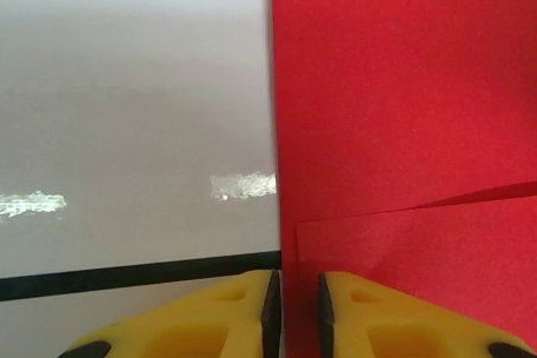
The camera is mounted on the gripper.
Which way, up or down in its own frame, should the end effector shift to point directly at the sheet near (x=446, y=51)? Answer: Up
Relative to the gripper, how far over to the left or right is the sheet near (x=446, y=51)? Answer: Right by 0.035 m
